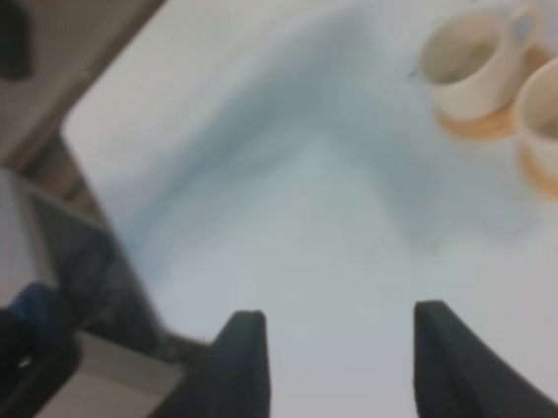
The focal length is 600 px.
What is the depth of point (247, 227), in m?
0.484
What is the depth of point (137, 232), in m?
0.577
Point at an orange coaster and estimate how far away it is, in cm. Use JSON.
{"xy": [496, 126], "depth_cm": 39.2}
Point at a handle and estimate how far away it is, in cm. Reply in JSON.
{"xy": [530, 11], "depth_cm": 39.5}
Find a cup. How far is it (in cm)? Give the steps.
Pixel: (471, 58)
Edges: (476, 12), (493, 112)
Size in pixels = sqrt((493 - 476)^2 + (112 - 12)^2) = 101 px
Real size ≈ 6.4 cm
Depth = focal length * real size / size in pixels = 600 * 6.4 / 101 = 38.0 cm
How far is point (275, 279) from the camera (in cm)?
43.8
